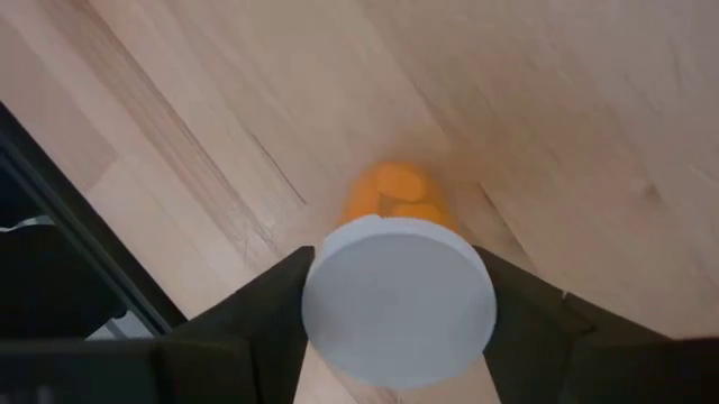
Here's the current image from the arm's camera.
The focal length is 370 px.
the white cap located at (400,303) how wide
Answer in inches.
approx. 1.7 inches
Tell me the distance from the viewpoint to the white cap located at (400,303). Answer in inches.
approx. 3.4 inches
